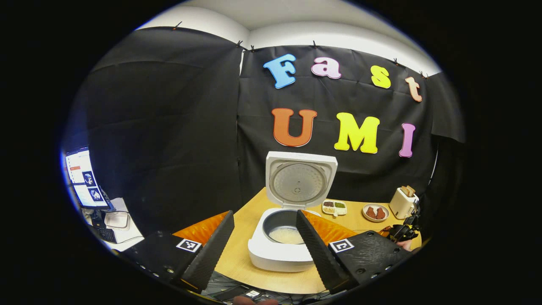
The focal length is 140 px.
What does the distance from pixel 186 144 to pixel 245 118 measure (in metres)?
0.50

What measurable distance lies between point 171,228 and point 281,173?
33.93 inches

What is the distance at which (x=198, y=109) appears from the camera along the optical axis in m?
0.71

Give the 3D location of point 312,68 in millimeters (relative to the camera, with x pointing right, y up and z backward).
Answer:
(316, 734, -789)

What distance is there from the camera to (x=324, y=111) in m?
0.85

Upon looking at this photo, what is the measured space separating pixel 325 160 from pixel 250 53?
1.19m

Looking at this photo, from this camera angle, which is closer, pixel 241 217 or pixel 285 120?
pixel 241 217

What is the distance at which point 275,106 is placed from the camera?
94.8 cm

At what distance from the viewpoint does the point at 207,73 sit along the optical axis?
2.177 ft

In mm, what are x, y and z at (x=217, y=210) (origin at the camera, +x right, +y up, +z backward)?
(-432, -520, -950)

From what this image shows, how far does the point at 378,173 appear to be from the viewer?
30.04 inches

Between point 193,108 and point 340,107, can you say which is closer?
point 193,108

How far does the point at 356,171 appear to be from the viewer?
32.35 inches

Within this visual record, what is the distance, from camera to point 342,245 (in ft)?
0.20

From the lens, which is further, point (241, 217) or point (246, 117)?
point (246, 117)

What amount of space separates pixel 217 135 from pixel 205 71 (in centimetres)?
51.6

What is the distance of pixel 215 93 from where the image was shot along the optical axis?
776 mm
